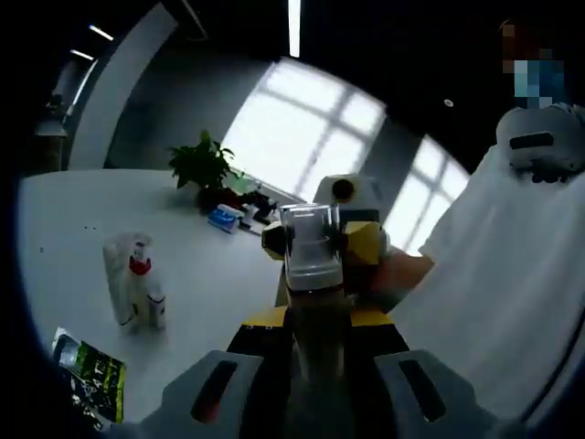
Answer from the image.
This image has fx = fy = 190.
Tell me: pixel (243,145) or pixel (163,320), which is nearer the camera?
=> Pixel (163,320)
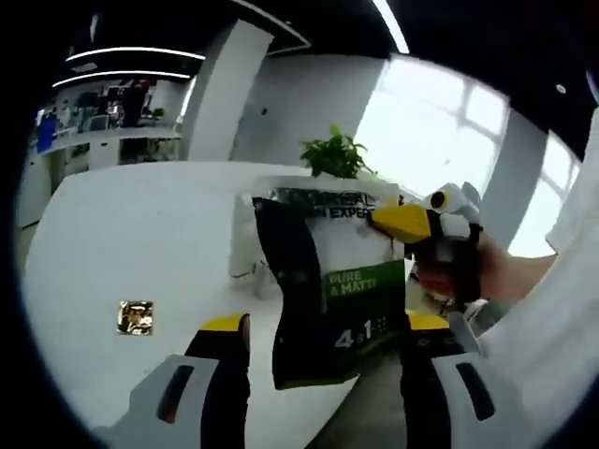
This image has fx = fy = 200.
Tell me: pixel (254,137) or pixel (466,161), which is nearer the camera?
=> Pixel (466,161)
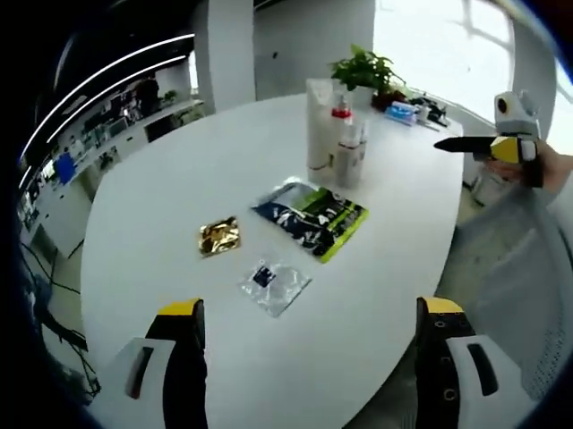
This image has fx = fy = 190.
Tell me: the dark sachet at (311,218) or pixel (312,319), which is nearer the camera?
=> Pixel (312,319)
